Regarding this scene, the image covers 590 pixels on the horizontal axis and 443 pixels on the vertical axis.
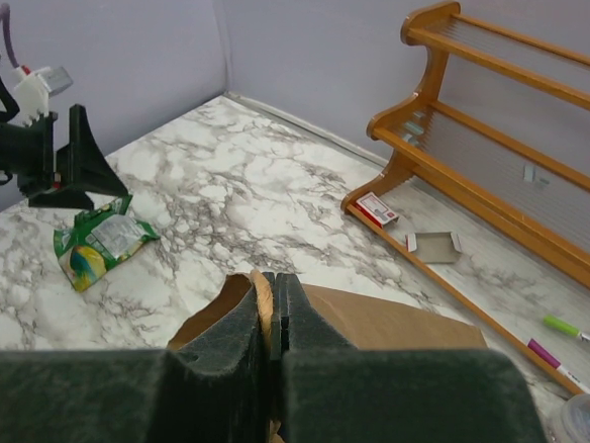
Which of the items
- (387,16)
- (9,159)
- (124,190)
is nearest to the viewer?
(9,159)

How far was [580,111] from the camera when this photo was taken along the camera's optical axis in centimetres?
52.0

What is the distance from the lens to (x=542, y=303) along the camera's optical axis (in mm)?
558

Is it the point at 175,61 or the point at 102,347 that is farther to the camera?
the point at 175,61

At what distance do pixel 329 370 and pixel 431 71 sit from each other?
646 mm

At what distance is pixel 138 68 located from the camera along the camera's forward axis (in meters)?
0.830

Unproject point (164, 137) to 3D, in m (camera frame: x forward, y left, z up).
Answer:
(0.870, 0.286, 0.184)

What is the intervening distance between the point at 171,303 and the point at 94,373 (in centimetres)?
57.6

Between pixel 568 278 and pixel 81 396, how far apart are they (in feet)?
2.307

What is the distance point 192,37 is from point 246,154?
1.011 feet

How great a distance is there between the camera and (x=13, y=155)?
42.9 centimetres

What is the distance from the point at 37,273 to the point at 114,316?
0.166 m

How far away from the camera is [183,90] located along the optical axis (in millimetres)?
935

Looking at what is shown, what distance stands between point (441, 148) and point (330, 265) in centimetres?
25.4

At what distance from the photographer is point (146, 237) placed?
64.1 cm

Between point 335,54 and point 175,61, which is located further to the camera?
point 175,61

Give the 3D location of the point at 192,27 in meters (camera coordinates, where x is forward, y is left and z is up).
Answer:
(0.879, 0.226, 0.426)

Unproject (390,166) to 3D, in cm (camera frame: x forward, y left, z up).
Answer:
(69.0, -16.5, 9.5)

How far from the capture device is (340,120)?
82.6 cm

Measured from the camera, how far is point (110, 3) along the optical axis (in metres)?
0.732

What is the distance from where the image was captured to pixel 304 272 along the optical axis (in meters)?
0.609

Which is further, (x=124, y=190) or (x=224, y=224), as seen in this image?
(x=224, y=224)

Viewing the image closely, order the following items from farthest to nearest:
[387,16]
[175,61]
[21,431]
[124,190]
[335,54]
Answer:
[175,61] → [335,54] → [387,16] → [124,190] → [21,431]
